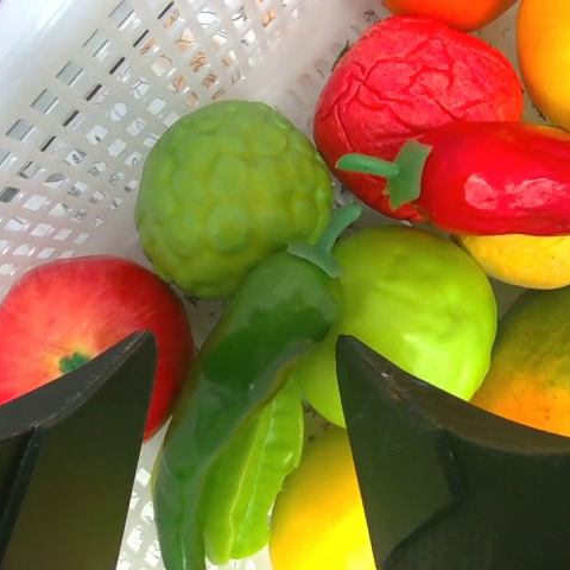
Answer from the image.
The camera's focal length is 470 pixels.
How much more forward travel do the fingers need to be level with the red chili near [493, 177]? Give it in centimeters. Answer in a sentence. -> The fingertips would come level with the red chili near [493, 177] after a forward move of 1.3cm.
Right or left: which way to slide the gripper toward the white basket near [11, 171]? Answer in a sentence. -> The white basket near [11, 171] is positioned to the gripper's left.
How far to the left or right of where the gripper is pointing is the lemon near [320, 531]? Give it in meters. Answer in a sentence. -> The left/right gap between the gripper fingers and the lemon near [320, 531] measures 0.029m right.
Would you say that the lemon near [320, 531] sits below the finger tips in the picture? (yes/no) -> Yes.
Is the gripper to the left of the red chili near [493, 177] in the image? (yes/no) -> yes
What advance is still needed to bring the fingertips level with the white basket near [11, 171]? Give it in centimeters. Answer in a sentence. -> For the fingertips to be even with the white basket near [11, 171], the arm must advance 3.3cm.
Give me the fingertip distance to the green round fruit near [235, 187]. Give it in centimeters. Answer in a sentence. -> The green round fruit near [235, 187] lies roughly 5.0cm from the fingertips.
